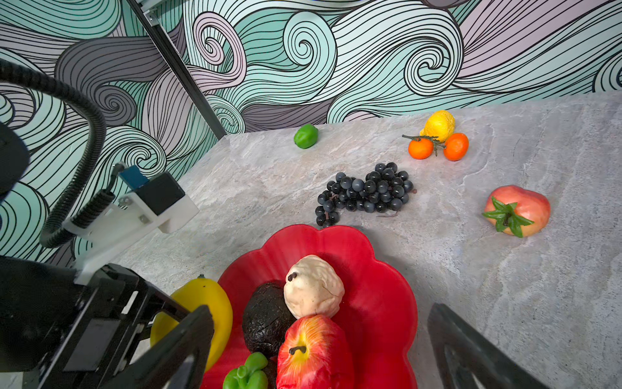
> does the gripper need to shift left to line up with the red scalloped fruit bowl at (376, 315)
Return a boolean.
false
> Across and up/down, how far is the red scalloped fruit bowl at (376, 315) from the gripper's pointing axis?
In gripper coordinates, pointing the fingers straight at the red scalloped fruit bowl at (376, 315) calls for a shift of 6.5 cm to the right and 13.3 cm down.
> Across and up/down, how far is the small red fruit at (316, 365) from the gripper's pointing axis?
The alignment correction needed for the small red fruit at (316, 365) in gripper coordinates is 0.1 cm to the left and 11.5 cm down.
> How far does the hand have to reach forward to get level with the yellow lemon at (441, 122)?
Roughly 35.2 cm ahead of the tips.
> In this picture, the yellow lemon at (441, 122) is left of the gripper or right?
Confirmed: right.
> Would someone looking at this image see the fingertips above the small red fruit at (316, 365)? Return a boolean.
True.
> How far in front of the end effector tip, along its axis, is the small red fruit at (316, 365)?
The small red fruit at (316, 365) is 4.1 cm ahead.
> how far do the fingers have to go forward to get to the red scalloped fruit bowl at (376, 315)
Roughly 9.7 cm ahead of the tips.
